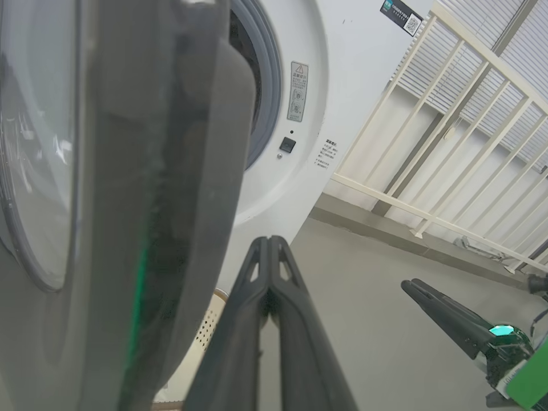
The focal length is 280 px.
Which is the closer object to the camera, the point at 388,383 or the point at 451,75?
the point at 388,383

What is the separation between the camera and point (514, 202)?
159.5 centimetres

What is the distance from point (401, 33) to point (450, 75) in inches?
42.09

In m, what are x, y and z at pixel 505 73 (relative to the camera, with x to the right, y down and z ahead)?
(1.039, -0.593, 1.209)

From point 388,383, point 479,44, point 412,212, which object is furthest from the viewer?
point 412,212

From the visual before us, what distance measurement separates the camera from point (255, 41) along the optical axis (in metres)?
0.36

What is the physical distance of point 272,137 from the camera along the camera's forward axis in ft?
1.44

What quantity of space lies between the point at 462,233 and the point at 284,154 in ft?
5.20

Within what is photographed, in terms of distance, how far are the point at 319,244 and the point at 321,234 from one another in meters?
0.10

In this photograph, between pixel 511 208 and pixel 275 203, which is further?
pixel 511 208

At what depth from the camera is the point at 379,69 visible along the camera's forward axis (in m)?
0.39

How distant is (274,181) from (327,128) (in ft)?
0.41

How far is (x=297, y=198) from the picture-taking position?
0.48 m

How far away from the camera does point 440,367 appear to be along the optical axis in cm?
86.5

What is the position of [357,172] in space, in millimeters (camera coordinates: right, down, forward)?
(419, -164, 1403)

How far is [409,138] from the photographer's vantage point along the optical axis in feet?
4.38

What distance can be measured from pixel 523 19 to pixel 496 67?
24.4 cm

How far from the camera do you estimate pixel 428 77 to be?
1181mm

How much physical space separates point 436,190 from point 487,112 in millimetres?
435

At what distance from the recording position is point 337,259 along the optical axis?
115.4cm

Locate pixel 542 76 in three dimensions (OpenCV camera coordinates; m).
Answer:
(1.313, -0.630, 1.304)

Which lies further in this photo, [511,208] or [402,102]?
[511,208]

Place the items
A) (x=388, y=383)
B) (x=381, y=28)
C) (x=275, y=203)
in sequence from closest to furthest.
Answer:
(x=381, y=28) → (x=275, y=203) → (x=388, y=383)
